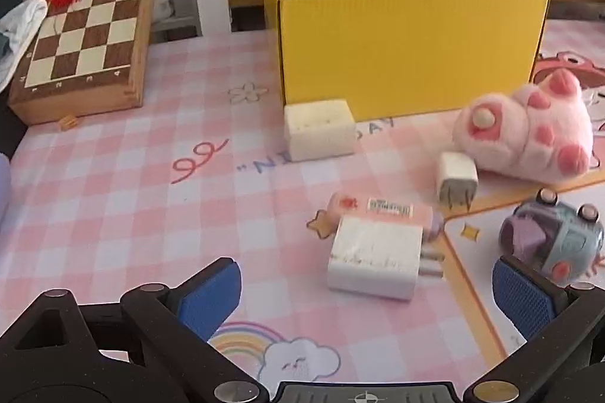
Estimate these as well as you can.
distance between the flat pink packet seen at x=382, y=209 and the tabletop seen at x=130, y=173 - 21 cm
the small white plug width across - 3 cm
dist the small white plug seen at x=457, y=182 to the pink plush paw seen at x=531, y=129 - 6 cm
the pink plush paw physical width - 7 cm
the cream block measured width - 5 cm
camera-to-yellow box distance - 35 cm
